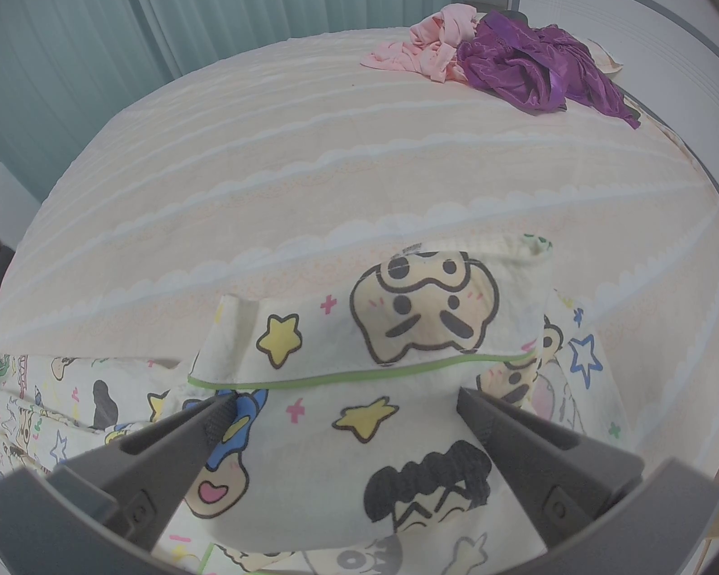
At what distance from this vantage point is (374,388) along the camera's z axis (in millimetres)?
88

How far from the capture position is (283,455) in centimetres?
7.7

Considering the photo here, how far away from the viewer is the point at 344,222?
129 millimetres

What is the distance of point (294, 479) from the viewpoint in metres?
0.07

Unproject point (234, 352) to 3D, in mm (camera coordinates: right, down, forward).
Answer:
(-53, 28, 90)

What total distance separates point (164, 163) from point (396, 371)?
0.31 m

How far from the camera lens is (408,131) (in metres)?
0.17

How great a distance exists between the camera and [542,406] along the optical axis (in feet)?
0.26

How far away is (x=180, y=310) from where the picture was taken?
0.358ft

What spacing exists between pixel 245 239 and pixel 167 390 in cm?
9.3

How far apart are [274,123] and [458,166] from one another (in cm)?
18.2

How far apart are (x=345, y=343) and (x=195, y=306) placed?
0.09 meters

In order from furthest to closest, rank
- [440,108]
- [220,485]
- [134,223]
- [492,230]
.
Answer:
1. [440,108]
2. [134,223]
3. [492,230]
4. [220,485]

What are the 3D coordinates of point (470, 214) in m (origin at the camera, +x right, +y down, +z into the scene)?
(0.066, -0.042, 0.128)

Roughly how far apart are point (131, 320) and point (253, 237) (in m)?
0.10

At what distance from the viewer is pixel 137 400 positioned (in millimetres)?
85

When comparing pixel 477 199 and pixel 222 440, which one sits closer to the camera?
pixel 222 440

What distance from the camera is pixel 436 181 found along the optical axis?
0.14m

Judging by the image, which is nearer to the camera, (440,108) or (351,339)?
(351,339)

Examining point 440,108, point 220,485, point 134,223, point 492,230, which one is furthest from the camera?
point 440,108

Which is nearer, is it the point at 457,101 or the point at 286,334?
the point at 286,334

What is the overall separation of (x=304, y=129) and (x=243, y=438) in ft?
0.77

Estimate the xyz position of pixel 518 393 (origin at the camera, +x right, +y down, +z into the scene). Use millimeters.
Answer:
(65, 43, 81)
